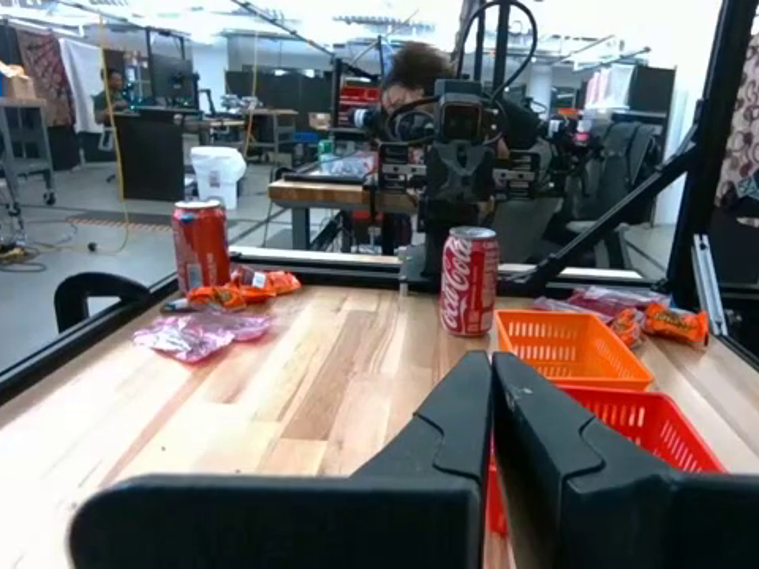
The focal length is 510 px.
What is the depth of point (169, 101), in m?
4.899
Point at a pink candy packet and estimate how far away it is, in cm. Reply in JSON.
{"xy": [188, 337], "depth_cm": 56.2}
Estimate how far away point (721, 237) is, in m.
3.397
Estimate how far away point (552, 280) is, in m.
0.797
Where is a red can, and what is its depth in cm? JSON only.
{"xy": [470, 258], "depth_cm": 58.4}
